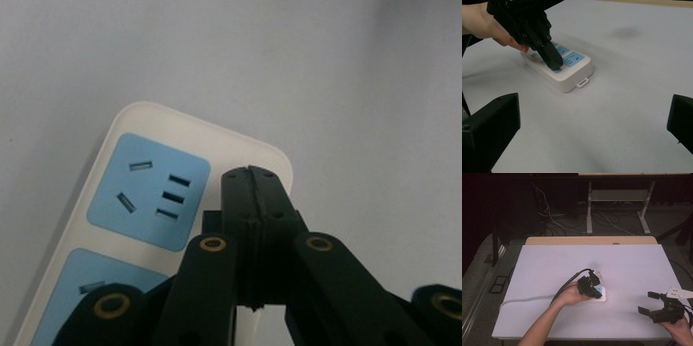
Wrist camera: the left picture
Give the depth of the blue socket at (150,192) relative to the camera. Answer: approx. 109 millimetres
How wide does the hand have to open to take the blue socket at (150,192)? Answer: approx. 34 millimetres
